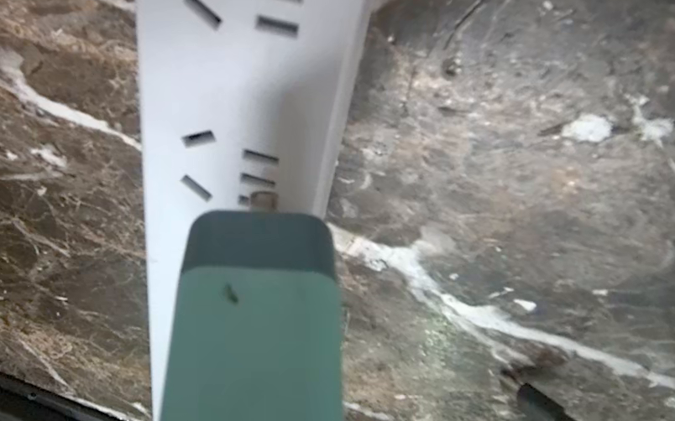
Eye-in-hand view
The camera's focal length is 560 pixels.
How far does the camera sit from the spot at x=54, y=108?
Maybe 161 mm.

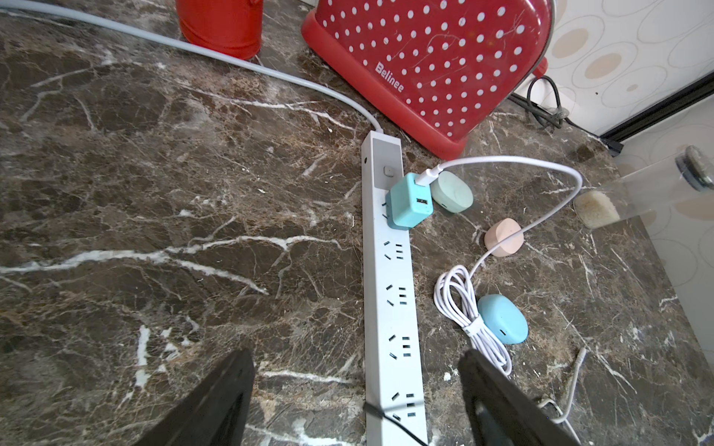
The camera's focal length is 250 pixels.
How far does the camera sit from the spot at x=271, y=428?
Maybe 196 mm.

